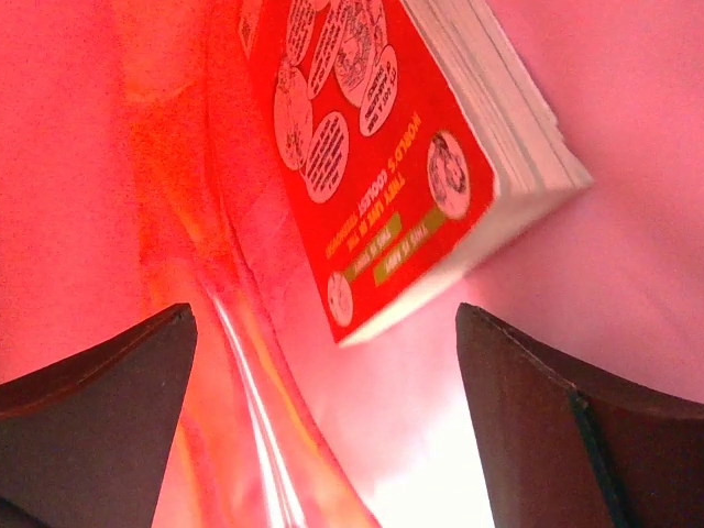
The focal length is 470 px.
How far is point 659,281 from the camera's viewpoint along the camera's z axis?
0.129 meters

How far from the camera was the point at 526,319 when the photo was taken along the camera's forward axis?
0.157 meters

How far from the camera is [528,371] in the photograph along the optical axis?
10.0cm

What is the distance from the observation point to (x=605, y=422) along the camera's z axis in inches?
2.90

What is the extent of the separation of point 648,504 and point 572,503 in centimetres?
2.0

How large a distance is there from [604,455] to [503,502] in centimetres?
5.0

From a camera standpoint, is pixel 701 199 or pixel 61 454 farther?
pixel 701 199

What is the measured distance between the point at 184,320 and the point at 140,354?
33 mm

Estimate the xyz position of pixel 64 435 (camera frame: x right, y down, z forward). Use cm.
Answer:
(-4.8, 2.8, 7.5)

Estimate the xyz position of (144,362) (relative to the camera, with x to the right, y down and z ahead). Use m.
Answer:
(-0.049, 0.023, 0.108)

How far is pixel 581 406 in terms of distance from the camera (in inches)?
3.16

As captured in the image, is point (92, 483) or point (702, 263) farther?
point (702, 263)

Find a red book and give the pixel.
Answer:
(381, 144)

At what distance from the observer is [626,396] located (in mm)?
81

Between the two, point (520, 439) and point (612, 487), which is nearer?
point (612, 487)

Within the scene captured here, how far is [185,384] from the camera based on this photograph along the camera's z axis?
0.141 metres

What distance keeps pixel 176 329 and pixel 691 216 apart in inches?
5.43

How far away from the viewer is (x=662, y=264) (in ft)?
0.417
